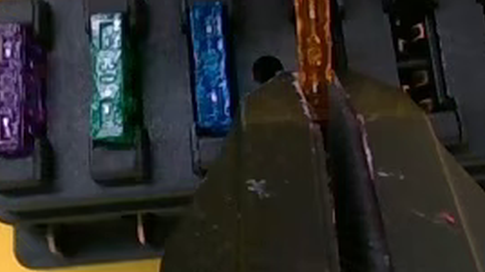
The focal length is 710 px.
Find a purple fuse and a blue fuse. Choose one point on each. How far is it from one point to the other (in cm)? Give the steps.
Purple fuse: at (9, 87), depth: about 11.5 cm
Blue fuse: at (207, 66), depth: about 11.8 cm
Gap across the image: about 3.2 cm
Depth gap = 11.8 - 11.5 = 0.3 cm
Distance = sqrt(gap across the image^2 + depth gap^2) = sqrt(3.2^2 + 0.3^2) = 3.2 cm
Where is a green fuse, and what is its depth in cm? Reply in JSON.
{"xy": [109, 80], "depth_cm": 11.5}
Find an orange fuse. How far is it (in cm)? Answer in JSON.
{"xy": [313, 24], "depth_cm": 11.1}
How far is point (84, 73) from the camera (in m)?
0.120
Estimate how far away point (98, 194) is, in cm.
11.4
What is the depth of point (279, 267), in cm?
6.0
